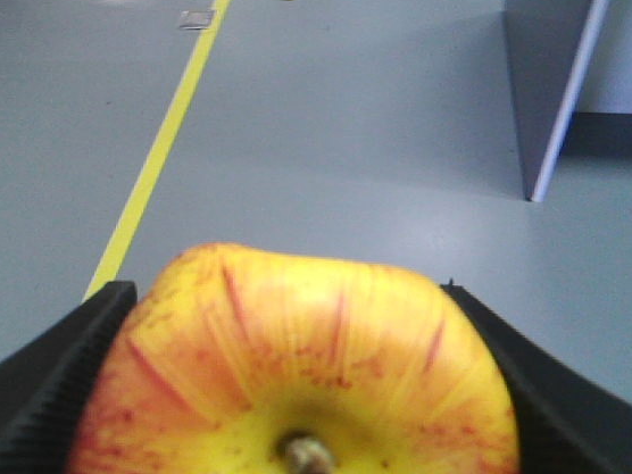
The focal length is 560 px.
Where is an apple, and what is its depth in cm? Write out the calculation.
Pixel: (259, 363)
Edges: (106, 358), (492, 358)
Span in pixels = 492 - 106 = 386 px
Real span ≈ 6.4 cm
Depth = focal length · real span / span in pixels = 560 · 6.4 / 386 = 9.3 cm
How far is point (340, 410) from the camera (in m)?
0.09
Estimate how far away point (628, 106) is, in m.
1.50
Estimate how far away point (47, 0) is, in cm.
229.3
